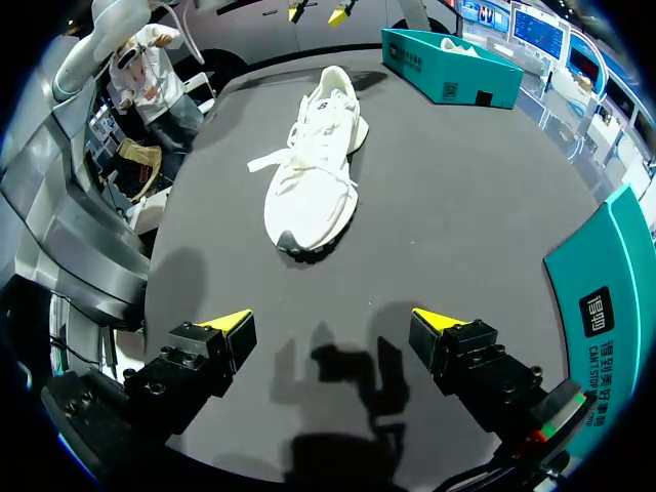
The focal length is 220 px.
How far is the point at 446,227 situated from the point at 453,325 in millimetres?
199

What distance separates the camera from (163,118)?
3.129 feet

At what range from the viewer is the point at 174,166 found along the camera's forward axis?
139.8 cm

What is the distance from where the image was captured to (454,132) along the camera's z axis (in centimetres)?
33.9

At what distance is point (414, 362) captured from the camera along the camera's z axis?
0.590 feet

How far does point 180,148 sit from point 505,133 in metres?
1.82

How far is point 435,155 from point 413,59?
0.33 metres

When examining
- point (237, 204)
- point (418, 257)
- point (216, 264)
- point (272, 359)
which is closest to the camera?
point (272, 359)

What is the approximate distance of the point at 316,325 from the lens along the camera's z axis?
0.21m

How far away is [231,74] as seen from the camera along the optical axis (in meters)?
1.77

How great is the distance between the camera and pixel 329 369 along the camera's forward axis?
189 mm

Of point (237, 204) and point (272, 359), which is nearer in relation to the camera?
point (272, 359)

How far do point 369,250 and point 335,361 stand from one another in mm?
128

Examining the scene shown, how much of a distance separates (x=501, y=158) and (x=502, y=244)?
0.19 m

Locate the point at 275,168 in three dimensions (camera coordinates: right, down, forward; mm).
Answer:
(-95, -111, 340)

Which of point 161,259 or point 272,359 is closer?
point 272,359

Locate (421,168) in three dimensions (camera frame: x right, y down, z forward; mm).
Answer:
(135, -102, 300)

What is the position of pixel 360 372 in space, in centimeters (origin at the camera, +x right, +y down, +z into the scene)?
(2.7, 13.5, 18.3)

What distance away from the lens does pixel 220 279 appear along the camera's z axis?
9.98 inches

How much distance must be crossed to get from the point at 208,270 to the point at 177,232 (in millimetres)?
119

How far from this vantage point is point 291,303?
0.23 metres

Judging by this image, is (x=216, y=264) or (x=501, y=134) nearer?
(x=216, y=264)

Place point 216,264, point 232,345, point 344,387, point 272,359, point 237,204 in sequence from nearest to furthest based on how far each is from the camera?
1. point 232,345
2. point 344,387
3. point 272,359
4. point 216,264
5. point 237,204
